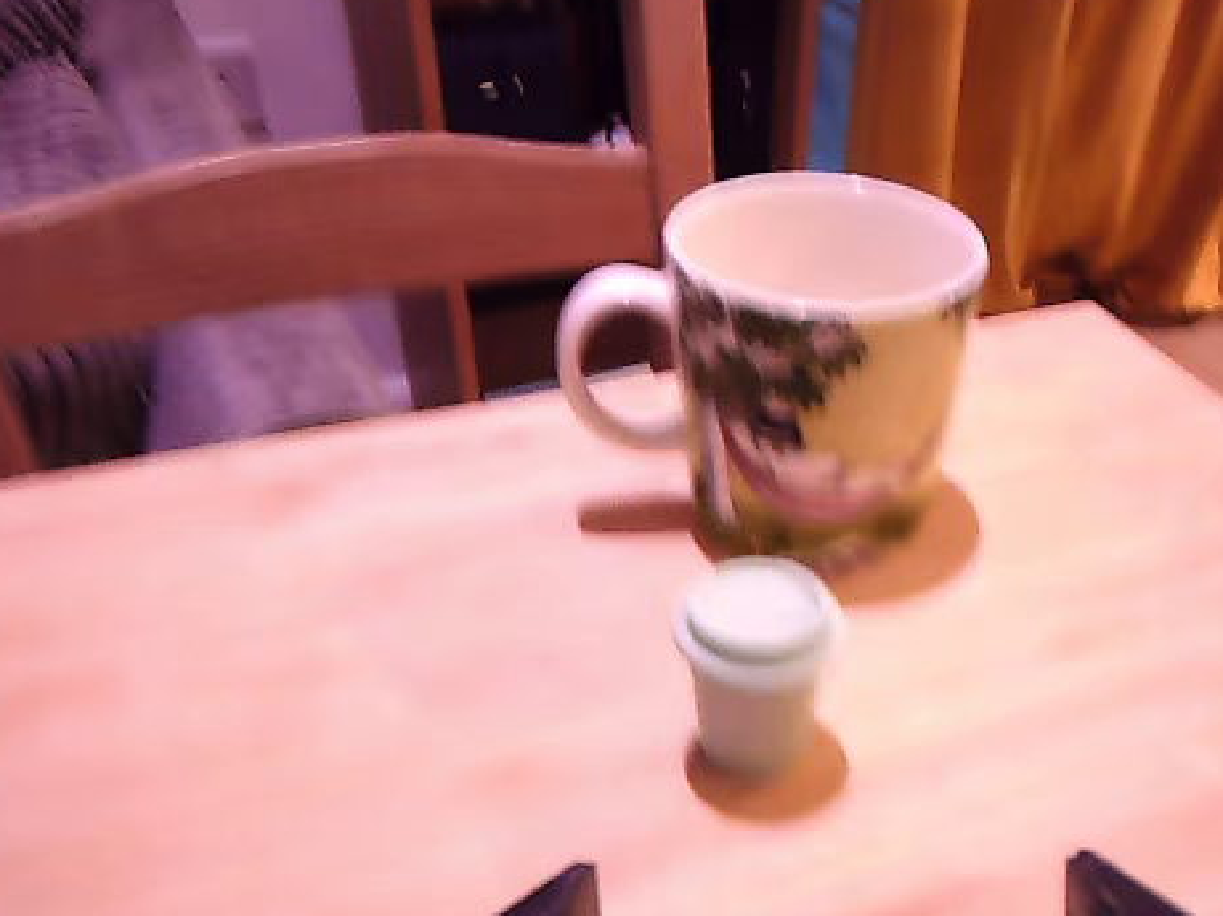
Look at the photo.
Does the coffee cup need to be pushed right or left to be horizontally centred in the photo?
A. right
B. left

B. left

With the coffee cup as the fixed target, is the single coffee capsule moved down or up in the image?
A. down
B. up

B. up

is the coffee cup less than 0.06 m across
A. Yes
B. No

B. No

